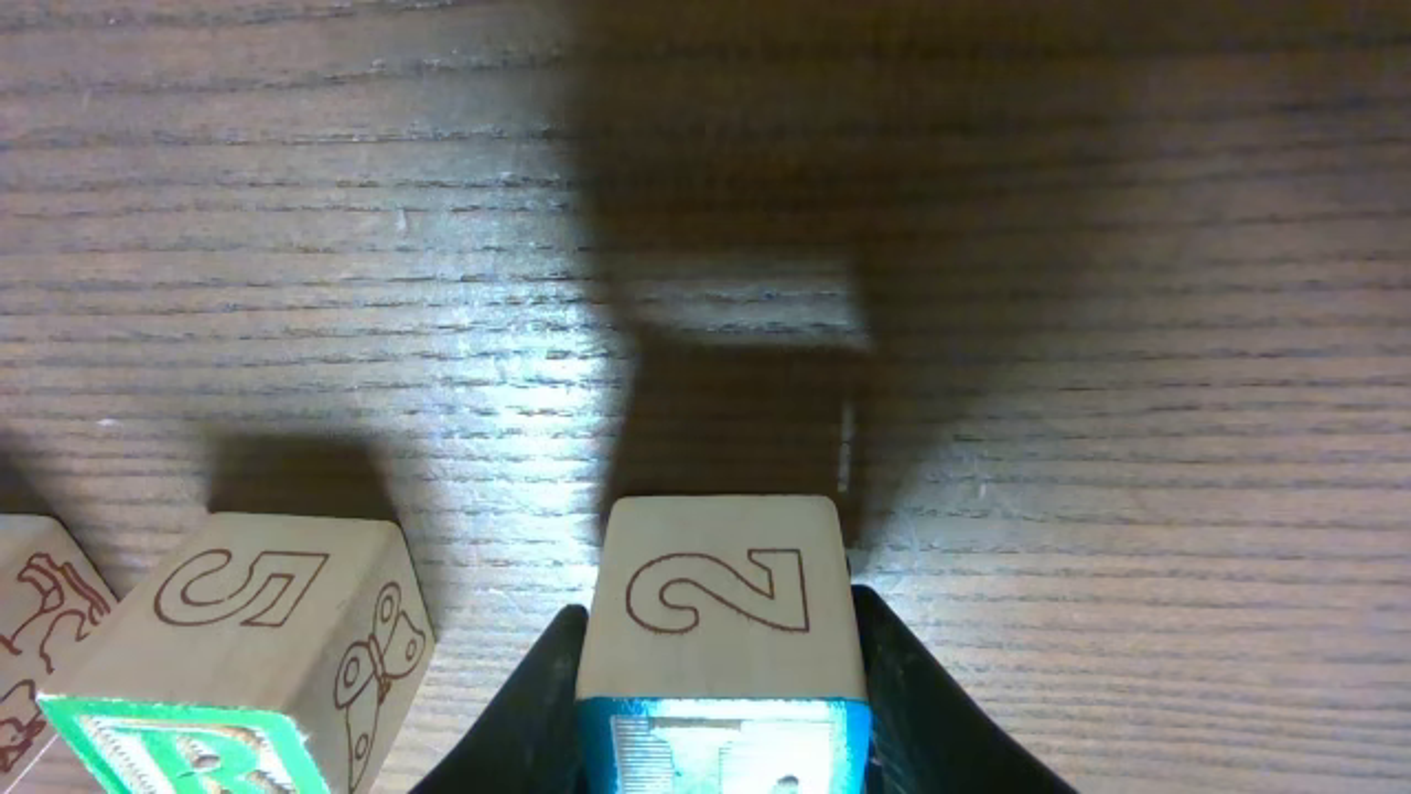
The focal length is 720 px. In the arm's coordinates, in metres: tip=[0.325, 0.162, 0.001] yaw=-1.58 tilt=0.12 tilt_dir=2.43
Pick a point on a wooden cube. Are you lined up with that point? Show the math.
Wooden cube: pixel (237, 691)
Where the gripper would land: (704, 589)
Error right in the image ≈ -0.050 m
Error up in the image ≈ 0.009 m (measured parallel to the ground, though from here the point appears below the landing spot)
Image right, in the arm's axes = (cos(yaw), sin(yaw)) = (cos(-1.58), sin(-1.58)) = (-0.009, -1.000)
Image up, in the arm's axes = (-sin(yaw), cos(yaw)) = (1.000, -0.009)
Move = error right × image right + error up × image up = -0.050 × (-0.009, -1.000) + 0.009 × (1.000, -0.009) = (0.009, 0.050) m
New position = tip + move = (0.325, 0.162) + (0.009, 0.050) = (0.334, 0.212) m
Length of the move = √(0.009² + 0.050²) = 0.051 m
Lined up (within 0.02 m)? 0.051 ≥ 0.02, so no
